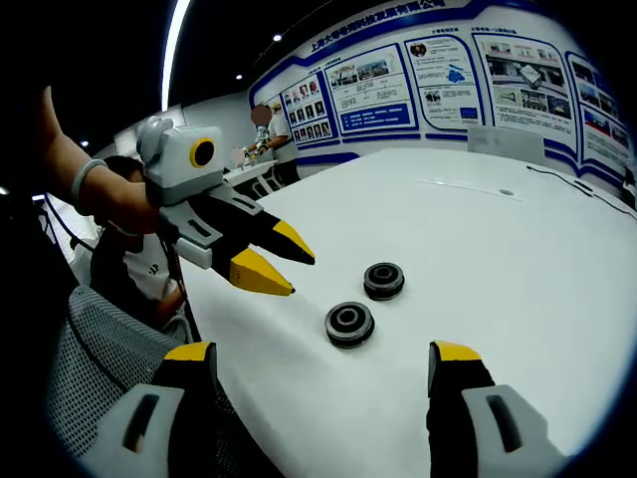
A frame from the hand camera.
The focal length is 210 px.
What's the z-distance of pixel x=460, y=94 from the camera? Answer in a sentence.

The camera is separated from pixel x=460, y=94 by 126.3 cm.

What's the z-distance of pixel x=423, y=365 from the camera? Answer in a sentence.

The camera is separated from pixel x=423, y=365 by 13.2 cm.

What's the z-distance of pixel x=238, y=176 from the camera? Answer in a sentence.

The camera is separated from pixel x=238, y=176 by 180.9 cm.

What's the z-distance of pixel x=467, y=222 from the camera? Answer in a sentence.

The camera is separated from pixel x=467, y=222 by 28.6 cm.

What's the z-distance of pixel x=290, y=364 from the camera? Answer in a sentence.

The camera is separated from pixel x=290, y=364 by 16.3 cm.

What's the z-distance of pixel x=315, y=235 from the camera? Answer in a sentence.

The camera is separated from pixel x=315, y=235 by 36.3 cm.

